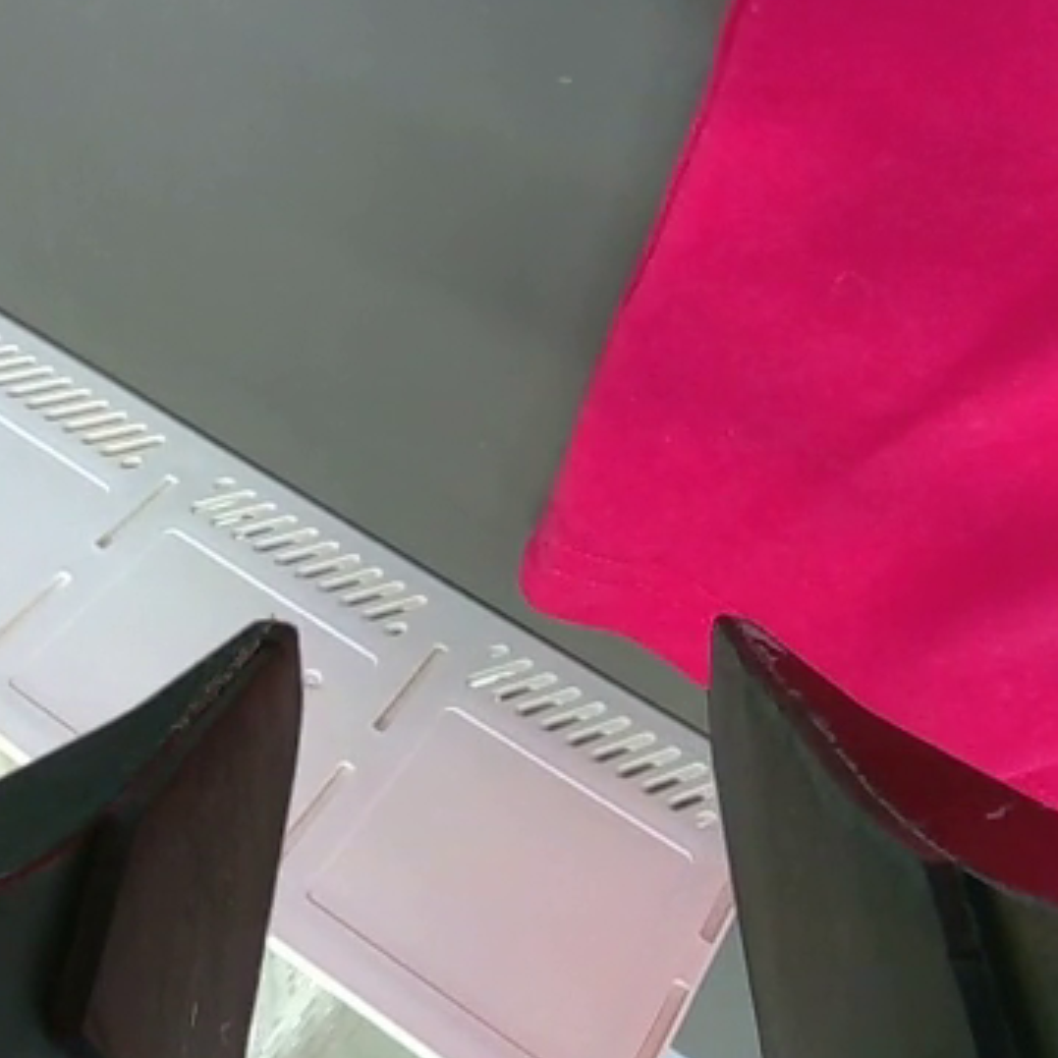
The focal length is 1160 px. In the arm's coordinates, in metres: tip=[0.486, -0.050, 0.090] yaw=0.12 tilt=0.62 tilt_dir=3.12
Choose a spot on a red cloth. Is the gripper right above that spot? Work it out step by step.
Red cloth: at (1012, 375)
Spot straight below the gripper: (722, 393)
Offset right in the image ≈ 0.040 m
Offset up in the image ≈ 0.021 m
Image right, in the arm's axes = (cos(yaw), sin(yaw)) = (cos(0.12), sin(0.12)) = (0.993, 0.120)
Image up, in the arm's axes = (-sin(yaw), cos(yaw)) = (-0.120, 0.993)
Move = offset right * image right + offset up * image up = 0.040 * (0.993, 0.120) + 0.021 * (-0.120, 0.993) = (0.037, 0.026) m
Goal = tip + move = (0.486, -0.050) + (0.037, 0.026) = (0.523, -0.024) m
Distance to move = sqrt(0.037^2 + 0.026^2) = 0.045 m
Lined up (within 0.02 m)? 0.045 >= 0.02, so no
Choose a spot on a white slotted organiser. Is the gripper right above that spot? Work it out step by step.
White slotted organiser: at (508, 906)
Spot straight below the gripper: (722, 393)
Offset right in the image ≈ -0.006 m
Offset up in the image ≈ -0.101 m
Image right, in the arm's axes = (cos(yaw), sin(yaw)) = (cos(0.12), sin(0.12)) = (0.993, 0.120)
Image up, in the arm's axes = (-sin(yaw), cos(yaw)) = (-0.120, 0.993)
Move = offset right * image right + offset up * image up = -0.006 * (0.993, 0.120) + (-0.101) * (-0.120, 0.993) = (0.006, -0.101) m
Goal = tip + move = (0.486, -0.050) + (0.006, -0.101) = (0.492, -0.151) m
Distance to move = sqrt(0.006^2 + (-0.101)^2) = 0.101 m
Lined up (within 0.02 m)? 0.101 >= 0.02, so no
